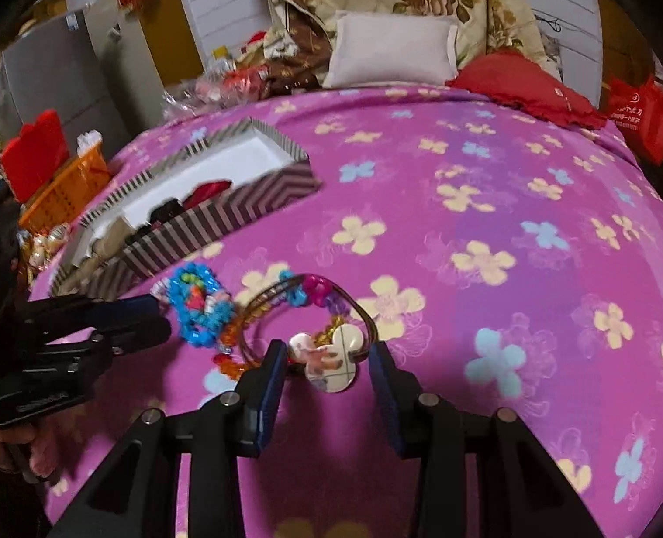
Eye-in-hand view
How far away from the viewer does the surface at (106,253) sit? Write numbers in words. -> Two hundred fourteen millimetres.
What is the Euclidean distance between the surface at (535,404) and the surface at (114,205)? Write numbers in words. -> Five hundred thirty millimetres.
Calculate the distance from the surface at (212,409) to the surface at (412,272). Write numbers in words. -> One hundred thirty-four millimetres.
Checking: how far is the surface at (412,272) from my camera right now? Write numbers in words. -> One hundred sixty-one millimetres.
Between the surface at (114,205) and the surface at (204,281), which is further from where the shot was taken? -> The surface at (114,205).
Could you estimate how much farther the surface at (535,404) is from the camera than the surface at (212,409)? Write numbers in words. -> Twenty-six millimetres.
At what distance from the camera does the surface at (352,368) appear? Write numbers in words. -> One hundred twenty-one millimetres.
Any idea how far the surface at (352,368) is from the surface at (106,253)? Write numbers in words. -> Two hundred seventy-nine millimetres.
